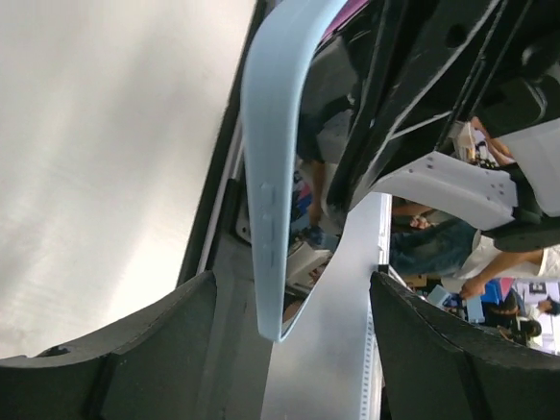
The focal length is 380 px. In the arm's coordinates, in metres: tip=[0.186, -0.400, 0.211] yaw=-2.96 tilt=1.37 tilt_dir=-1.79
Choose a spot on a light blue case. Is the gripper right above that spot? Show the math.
Light blue case: pixel (286, 40)
Going straight down, the gripper lands at: (30, 297)
Offset right in the image ≈ -0.077 m, ignoring height (the point only appears right of the landing spot because of the viewpoint)
Offset up in the image ≈ 0.035 m
Image right, in the arm's axes = (cos(yaw), sin(yaw)) = (cos(-2.96), sin(-2.96)) = (-0.984, -0.181)
Image up, in the arm's axes = (-sin(yaw), cos(yaw)) = (0.181, -0.984)
Move = offset right * image right + offset up * image up = -0.077 * (-0.984, -0.181) + 0.035 * (0.181, -0.984) = (0.082, -0.021) m
Target = tip + move = (0.186, -0.400) + (0.082, -0.021) = (0.268, -0.421) m
Length of the move = sqrt(0.082^2 + (-0.021)^2) = 0.085 m
Lined up (within 0.02 m)? 0.085 >= 0.02, so no
